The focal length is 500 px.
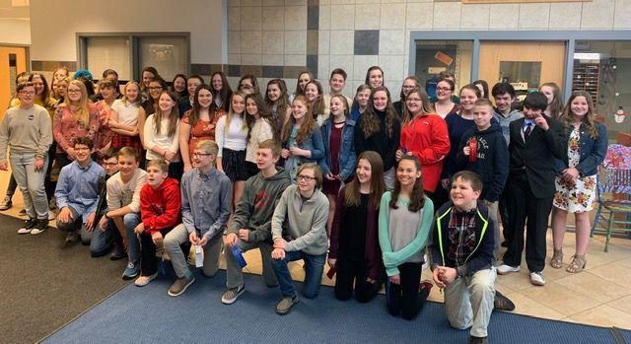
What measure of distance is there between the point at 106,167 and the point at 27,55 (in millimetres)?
9055

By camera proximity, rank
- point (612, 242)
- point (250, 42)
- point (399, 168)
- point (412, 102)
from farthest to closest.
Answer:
point (250, 42)
point (612, 242)
point (412, 102)
point (399, 168)

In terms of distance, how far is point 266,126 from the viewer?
4.12 m

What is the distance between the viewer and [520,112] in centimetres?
414

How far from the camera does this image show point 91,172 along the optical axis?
14.1ft

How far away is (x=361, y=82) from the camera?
5742 millimetres

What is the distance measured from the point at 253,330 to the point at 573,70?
4.23m

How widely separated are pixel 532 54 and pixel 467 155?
2.28 meters

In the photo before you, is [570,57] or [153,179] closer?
[153,179]

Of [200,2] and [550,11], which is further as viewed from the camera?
[200,2]

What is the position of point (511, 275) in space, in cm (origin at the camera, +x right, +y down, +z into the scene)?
(150, 79, 384)

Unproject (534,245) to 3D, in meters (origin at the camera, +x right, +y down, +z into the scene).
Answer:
(1.63, 0.55, 3.73)

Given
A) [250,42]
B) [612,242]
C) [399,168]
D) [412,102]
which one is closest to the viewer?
[399,168]

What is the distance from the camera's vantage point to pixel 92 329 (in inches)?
115

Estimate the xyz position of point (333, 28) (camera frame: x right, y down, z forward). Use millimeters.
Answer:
(210, -1656, 5781)

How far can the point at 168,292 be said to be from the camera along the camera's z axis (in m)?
3.46

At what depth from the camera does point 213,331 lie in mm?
2922

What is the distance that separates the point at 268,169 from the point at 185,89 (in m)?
2.15

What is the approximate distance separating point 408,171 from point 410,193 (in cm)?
17

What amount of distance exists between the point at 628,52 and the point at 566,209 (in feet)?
7.29

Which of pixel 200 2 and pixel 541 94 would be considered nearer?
pixel 541 94

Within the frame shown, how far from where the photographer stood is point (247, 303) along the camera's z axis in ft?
10.9

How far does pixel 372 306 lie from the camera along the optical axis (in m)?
3.29
